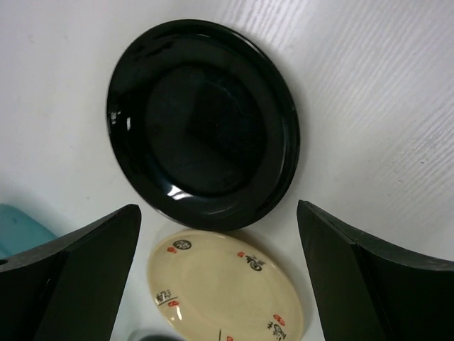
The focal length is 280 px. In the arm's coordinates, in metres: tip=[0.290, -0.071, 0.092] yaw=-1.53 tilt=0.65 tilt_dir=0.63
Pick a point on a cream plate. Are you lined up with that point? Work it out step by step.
Cream plate: pixel (216, 288)
Where the gripper would land if lowered straight down: (254, 172)
Error right in the picture ≈ -0.037 m
Error up in the picture ≈ -0.123 m
Picture right, in the arm's axes = (cos(yaw), sin(yaw)) = (cos(-1.53), sin(-1.53)) = (0.041, -0.999)
Picture up, in the arm's axes = (-sin(yaw), cos(yaw)) = (0.999, 0.041)
Move = error right · picture right + error up · picture up = -0.037 · (0.041, -0.999) + (-0.123) · (0.999, 0.041) = (-0.124, 0.032) m
Target = tip + move = (0.290, -0.071) + (-0.124, 0.032) = (0.166, -0.039) m
Distance to move = √((-0.124)² + 0.032²) = 0.128 m
Lined up (within 0.02 m)? 0.128 ≥ 0.02, so no
